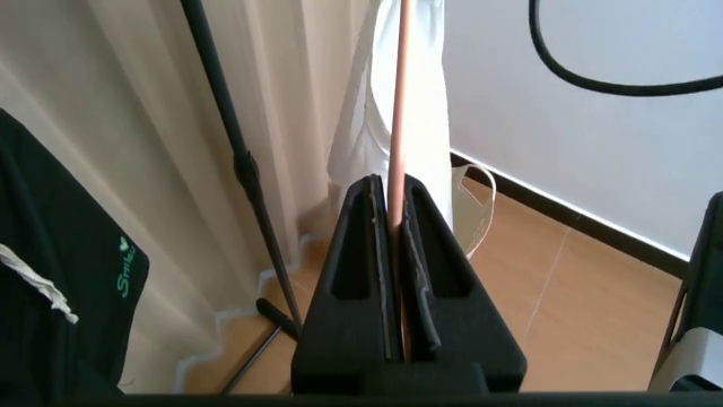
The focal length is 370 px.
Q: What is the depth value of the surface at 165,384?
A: I'd say 1.010 metres.
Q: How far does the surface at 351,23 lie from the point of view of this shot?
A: I'd estimate 0.907 metres.
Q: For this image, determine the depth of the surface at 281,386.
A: Depth: 1.089 metres.
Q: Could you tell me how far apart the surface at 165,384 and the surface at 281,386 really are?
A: The distance is about 0.321 metres.
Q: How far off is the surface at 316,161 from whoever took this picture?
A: 1.104 metres or so.
